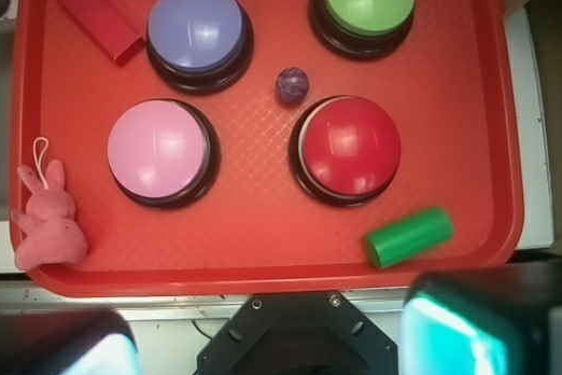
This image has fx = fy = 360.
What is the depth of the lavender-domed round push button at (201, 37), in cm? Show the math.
Actual span ≈ 7.8 cm
Edge pixels: (148, 37), (251, 37)
Span in the image = 251 - 148 = 103 px
Depth = focal length * actual span / span in the image = 360 * 7.8 / 103 = 27.3 cm
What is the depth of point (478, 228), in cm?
28.9
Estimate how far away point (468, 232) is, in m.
0.289
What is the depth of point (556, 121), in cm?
28.8
